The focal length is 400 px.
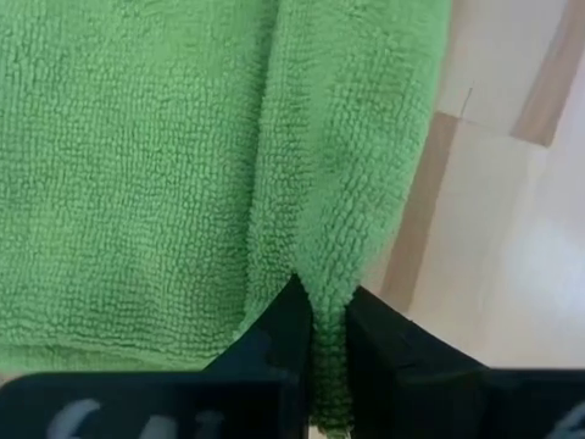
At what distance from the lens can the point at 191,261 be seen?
0.113 metres

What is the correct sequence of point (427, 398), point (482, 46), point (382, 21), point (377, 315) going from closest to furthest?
point (427, 398), point (377, 315), point (382, 21), point (482, 46)

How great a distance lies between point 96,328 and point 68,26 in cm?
8.6

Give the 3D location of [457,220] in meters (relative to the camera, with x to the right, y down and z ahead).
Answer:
(0.057, 0.000, 0.139)

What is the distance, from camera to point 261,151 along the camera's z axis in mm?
111

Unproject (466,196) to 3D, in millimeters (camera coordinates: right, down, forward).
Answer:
(60, -8, 138)

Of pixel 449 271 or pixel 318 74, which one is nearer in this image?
pixel 318 74

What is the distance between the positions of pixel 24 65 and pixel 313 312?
4.09 inches

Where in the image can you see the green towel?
(333, 287)

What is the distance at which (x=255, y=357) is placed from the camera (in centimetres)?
6.2

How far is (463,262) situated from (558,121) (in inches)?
2.32

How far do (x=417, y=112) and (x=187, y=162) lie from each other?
2.52 inches

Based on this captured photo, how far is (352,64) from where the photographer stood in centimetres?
10.0

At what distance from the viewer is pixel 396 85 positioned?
3.92 inches

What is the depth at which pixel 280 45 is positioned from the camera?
11.0cm

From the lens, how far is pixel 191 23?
0.113 meters

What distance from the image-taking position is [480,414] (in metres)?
0.036

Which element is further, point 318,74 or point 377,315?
point 318,74
